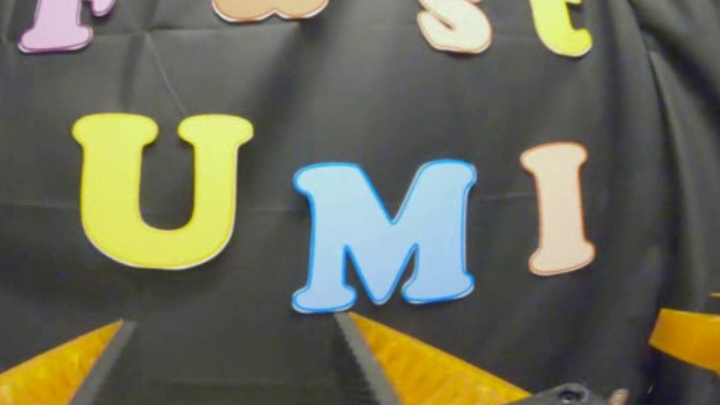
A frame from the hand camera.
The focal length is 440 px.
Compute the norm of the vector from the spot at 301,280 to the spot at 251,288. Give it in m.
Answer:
~0.094 m
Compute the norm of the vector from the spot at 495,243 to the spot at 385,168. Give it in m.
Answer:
~0.290 m
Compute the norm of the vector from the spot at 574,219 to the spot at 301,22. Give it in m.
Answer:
~0.782 m
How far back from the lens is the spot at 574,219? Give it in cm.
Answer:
~89.2 cm
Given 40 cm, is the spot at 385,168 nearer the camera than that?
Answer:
no
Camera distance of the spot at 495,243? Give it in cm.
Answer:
~84.8 cm
